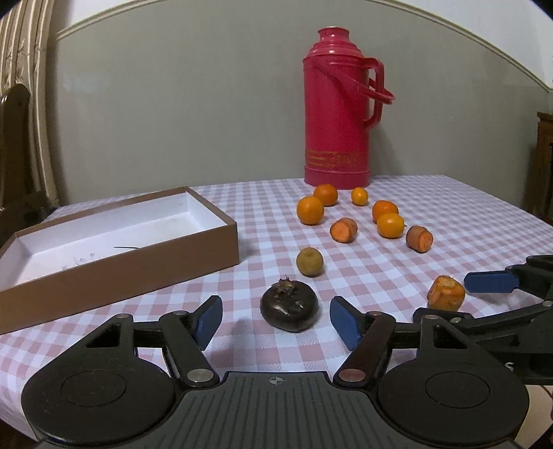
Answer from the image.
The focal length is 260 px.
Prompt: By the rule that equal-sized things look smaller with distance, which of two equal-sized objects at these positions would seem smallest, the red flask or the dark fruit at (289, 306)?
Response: The red flask

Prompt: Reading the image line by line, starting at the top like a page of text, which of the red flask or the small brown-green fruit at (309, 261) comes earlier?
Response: The red flask

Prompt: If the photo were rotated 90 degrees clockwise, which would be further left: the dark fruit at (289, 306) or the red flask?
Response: The dark fruit

